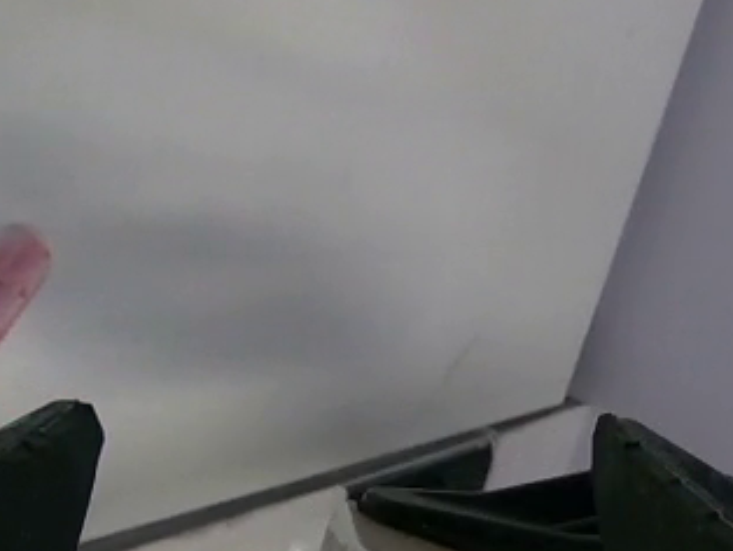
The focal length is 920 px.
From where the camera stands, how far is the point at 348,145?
0.50m

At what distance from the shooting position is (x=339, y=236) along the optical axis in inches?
20.48

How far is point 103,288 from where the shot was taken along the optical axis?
0.40m

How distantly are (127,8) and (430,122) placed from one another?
0.23m

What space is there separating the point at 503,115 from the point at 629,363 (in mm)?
380

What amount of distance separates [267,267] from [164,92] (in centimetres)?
12.0

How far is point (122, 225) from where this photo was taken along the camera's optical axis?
15.70 inches

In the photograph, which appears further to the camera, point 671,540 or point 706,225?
point 706,225

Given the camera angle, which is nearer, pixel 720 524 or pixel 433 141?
pixel 720 524

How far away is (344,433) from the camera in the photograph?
59.9cm

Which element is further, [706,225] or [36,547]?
[706,225]

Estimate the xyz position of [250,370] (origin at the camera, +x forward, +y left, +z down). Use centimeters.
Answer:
(50.1, 6.3, 5.2)

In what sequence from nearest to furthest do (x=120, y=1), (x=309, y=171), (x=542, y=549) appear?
1. (x=542, y=549)
2. (x=120, y=1)
3. (x=309, y=171)

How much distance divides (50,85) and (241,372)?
198 mm

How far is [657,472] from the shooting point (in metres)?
0.11

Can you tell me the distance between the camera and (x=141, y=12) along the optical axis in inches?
14.59

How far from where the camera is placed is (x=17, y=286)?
359 mm

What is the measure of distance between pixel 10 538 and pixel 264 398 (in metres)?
0.41

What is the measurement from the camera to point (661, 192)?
2.860 ft

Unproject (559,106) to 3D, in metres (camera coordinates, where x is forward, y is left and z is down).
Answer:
(0.667, -0.139, -0.122)

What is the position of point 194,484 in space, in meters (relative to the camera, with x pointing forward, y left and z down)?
(0.498, 0.094, 0.115)

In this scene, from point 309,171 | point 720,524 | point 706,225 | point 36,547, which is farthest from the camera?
point 706,225

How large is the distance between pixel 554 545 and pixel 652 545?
2.49 inches
